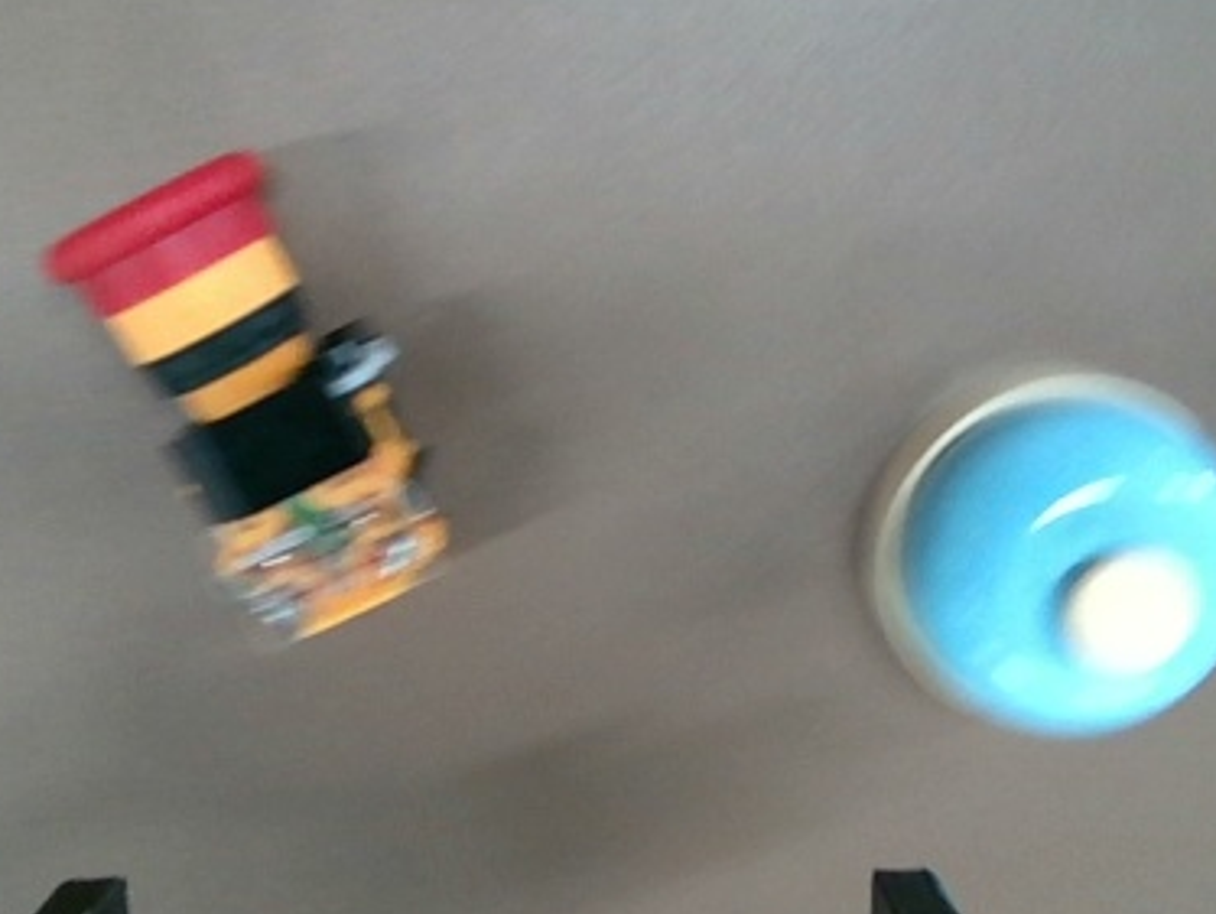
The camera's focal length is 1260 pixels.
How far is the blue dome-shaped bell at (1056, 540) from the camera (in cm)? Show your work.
Physical size ≈ 6.0 cm
Opposite edges: (998, 393), (1130, 723)
Size in pixels = √((1130 − 998)² + (723 − 393)²) = 355 px
Depth = focal length × physical size ÷ size in pixels = 1260 × 6.0 ÷ 355 = 21.3 cm
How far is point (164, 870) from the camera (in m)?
0.25
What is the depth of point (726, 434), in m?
0.23
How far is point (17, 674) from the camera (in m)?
0.24
